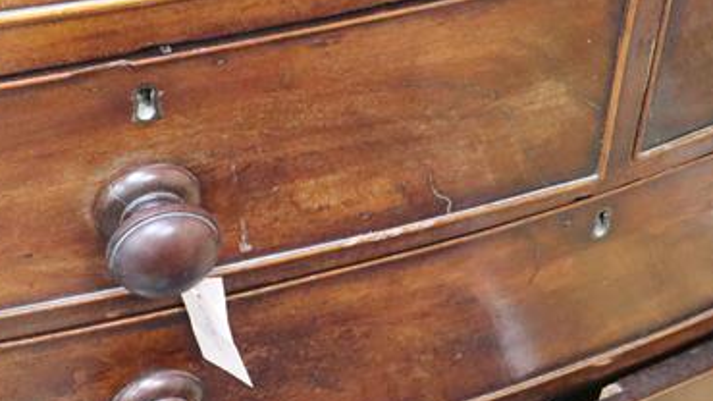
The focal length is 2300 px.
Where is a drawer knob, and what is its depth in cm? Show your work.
Pixel: (157, 230)
Endpoints: (135, 168), (178, 294)
Apparent size = √((178 - 135)² + (294 - 168)²) = 133 px
Physical size ≈ 6.2 cm
Distance = focal length · physical size / apparent size = 2300 · 6.2 / 133 = 107.2 cm
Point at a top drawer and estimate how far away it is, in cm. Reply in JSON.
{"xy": [79, 133], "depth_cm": 106.9}
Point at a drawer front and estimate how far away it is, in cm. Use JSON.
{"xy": [359, 332], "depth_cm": 122.9}
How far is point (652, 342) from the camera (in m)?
1.357
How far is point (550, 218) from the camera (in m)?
1.234
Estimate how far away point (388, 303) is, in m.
1.224
